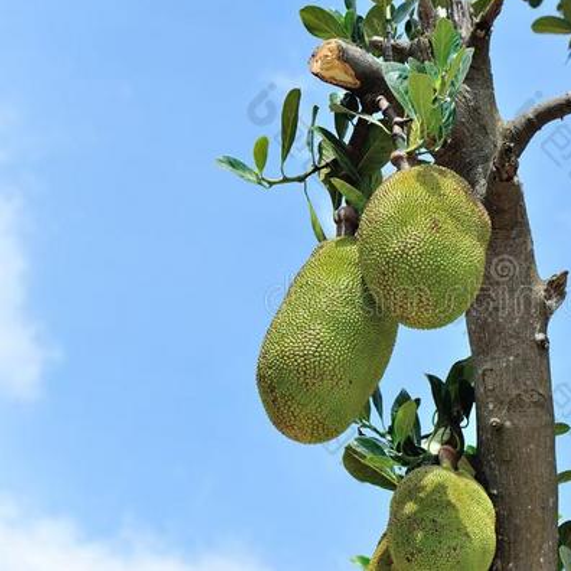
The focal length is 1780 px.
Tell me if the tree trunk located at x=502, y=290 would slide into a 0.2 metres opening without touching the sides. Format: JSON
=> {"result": true}
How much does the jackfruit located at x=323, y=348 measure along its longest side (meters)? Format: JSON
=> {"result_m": 0.35}
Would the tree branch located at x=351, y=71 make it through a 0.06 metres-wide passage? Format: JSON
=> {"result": false}
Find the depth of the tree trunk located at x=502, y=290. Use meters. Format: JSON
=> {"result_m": 3.13}
